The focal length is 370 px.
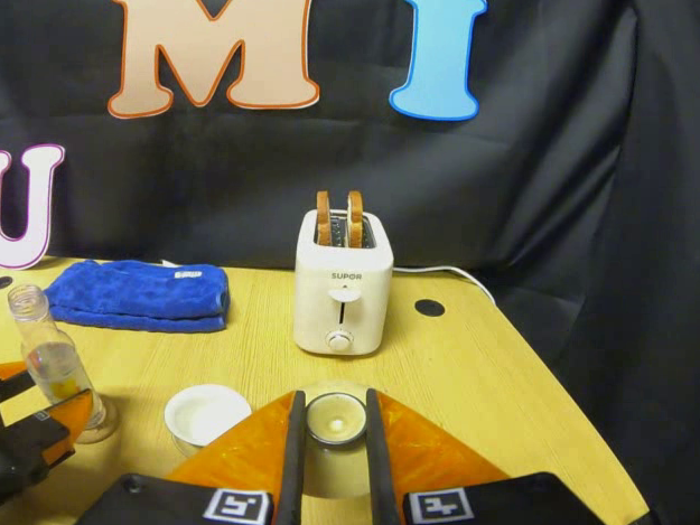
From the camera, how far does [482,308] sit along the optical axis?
632 millimetres

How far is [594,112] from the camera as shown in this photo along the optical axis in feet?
1.804

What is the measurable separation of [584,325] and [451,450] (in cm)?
77.5

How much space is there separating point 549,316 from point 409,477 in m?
0.787

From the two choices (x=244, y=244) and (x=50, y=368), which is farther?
(x=244, y=244)

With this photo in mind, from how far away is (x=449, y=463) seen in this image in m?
0.091

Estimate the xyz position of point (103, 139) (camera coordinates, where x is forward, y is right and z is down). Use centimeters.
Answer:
(53.1, -47.1, -26.1)

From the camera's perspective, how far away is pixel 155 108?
0.514 m

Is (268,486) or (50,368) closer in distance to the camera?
(268,486)

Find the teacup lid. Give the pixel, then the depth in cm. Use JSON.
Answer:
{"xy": [336, 419], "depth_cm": 13.4}

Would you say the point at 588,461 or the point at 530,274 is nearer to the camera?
the point at 588,461

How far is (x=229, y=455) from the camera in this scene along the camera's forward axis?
0.094 metres

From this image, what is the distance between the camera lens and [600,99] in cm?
53.7

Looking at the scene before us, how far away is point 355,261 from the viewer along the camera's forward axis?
17.15 inches

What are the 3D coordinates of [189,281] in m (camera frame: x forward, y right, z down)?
(0.575, -0.274, 0.040)

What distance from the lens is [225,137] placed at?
0.579m

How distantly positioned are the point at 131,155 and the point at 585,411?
116.4 centimetres

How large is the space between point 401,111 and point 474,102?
0.138 meters
